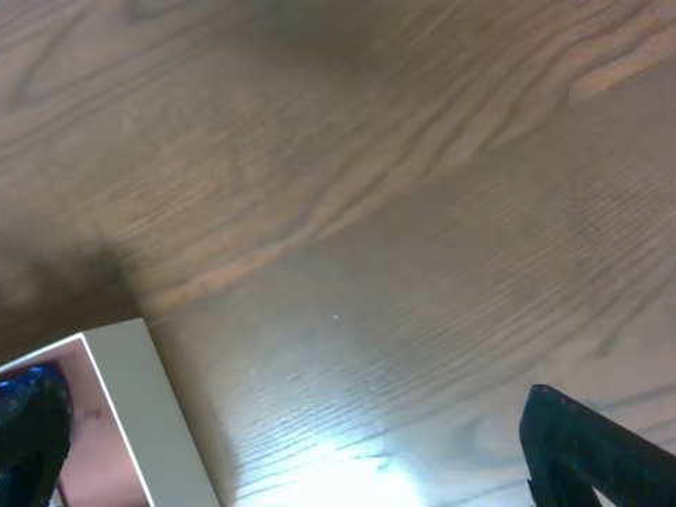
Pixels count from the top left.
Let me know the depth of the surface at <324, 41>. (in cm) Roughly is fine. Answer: 38 centimeters.
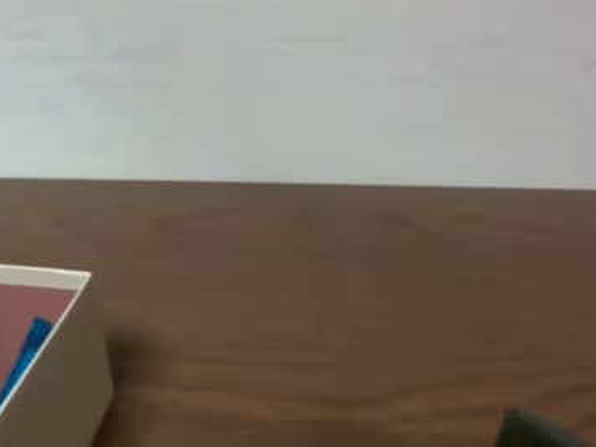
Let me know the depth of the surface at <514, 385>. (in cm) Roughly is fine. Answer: 36 centimeters.
